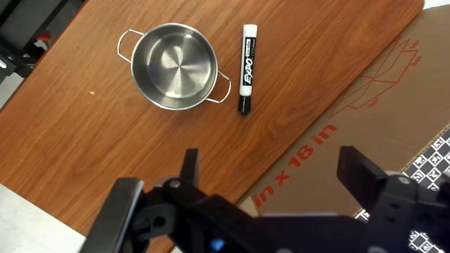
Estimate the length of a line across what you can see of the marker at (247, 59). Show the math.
Actual size ≈ 12.1 cm
Edge pixels: (244, 115), (250, 24)
Apparent size = √((250 − 244)² + (115 − 24)²) = 91 px
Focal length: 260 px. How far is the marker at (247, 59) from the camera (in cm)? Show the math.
Distance = focal length × actual size ÷ apparent size = 260 × 12.1 ÷ 91 = 34.6 cm
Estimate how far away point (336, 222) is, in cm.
9.3
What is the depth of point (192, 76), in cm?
35.8
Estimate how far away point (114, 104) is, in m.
0.357
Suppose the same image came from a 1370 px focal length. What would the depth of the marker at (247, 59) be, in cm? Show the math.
Distance = focal length × actual size ÷ apparent size = 1370 × 12.1 ÷ 91 = 182.2 cm
